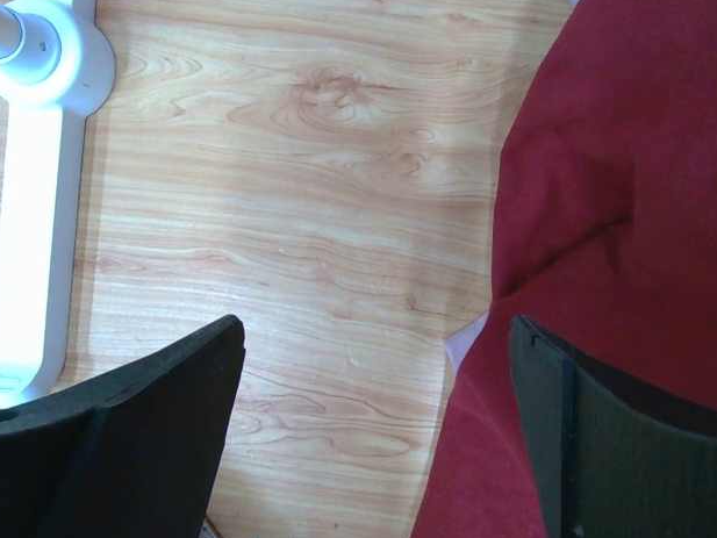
Measured from the camera, the closer of the spot at pixel (425, 258) and the spot at pixel (528, 359) is the spot at pixel (528, 359).
Relative to the camera, the spot at pixel (242, 51) sits at a depth of 11.1 in.
The distance between the lens and the spot at pixel (67, 342) is 11.8 in.
The estimated depth of the spot at pixel (361, 444) from the camera is 11.1 in.
The range from the camera to the spot at pixel (179, 52) is 11.3 in.
The estimated distance from the spot at pixel (242, 51) to the spot at pixel (361, 444) is 9.1 in.
The distance separating the spot at pixel (179, 52) and the spot at pixel (322, 514) is roughly 10.7 in.
The spot at pixel (67, 342) and the spot at pixel (425, 258) sit about 8.3 in from each other.
